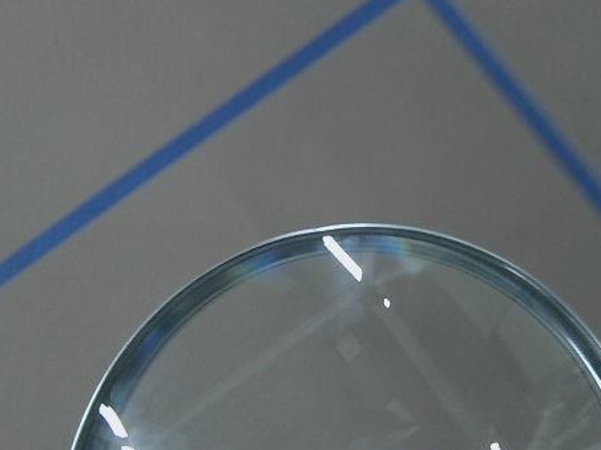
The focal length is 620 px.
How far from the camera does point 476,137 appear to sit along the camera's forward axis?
29.6cm

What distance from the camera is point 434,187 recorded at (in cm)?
29.6

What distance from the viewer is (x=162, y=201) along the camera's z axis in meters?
0.306

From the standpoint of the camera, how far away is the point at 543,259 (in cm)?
29.1

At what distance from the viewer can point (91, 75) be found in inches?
12.26

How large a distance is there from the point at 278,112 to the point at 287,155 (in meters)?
0.022

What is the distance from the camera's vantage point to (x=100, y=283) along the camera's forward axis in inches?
12.10

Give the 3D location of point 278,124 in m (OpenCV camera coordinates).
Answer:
(-0.011, -0.050, 0.303)

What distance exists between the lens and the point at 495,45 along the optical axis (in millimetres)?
297

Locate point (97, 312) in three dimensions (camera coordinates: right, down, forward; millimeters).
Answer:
(-98, 43, 307)

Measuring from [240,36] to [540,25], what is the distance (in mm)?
148

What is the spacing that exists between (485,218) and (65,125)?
0.211m

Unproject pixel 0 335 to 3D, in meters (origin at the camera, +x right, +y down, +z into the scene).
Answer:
(-0.146, 0.054, 0.311)

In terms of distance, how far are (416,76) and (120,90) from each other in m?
0.147

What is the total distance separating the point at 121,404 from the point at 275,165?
13.4cm

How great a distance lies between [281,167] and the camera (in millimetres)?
302

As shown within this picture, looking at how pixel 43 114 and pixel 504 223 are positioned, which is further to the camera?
pixel 43 114

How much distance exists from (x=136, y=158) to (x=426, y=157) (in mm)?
142

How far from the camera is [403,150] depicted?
0.977 feet
